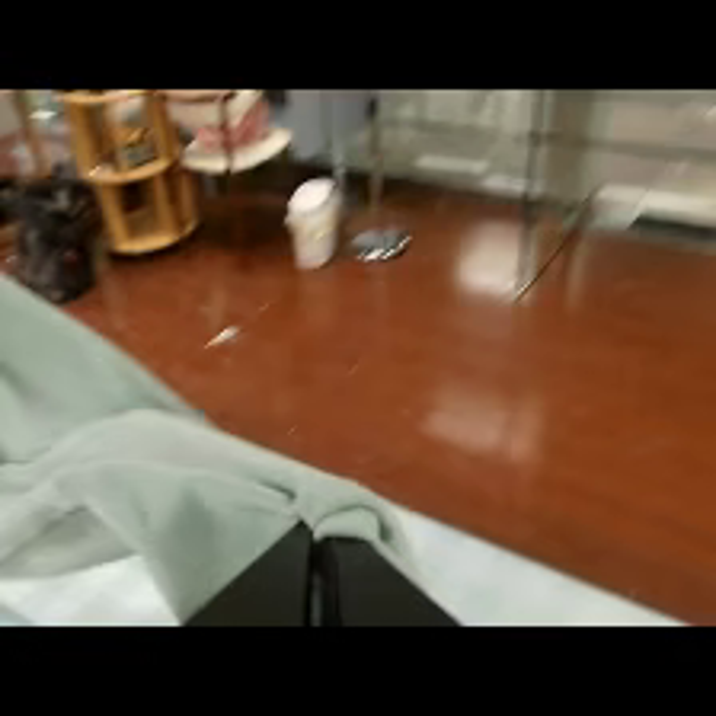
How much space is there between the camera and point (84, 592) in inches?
35.57

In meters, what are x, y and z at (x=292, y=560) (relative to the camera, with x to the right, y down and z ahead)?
(-0.004, 0.037, 0.165)

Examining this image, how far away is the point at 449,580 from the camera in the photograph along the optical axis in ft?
2.82

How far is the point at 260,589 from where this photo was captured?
0.15 meters

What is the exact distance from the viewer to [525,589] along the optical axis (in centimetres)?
83.9

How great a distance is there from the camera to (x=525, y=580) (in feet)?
2.78

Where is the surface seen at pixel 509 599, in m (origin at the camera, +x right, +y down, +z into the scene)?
(0.226, 0.229, 0.832)

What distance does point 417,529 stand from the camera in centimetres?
92.2

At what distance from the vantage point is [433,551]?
892 mm

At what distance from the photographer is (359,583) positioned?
15.2cm

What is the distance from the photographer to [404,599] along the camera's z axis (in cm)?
14.3
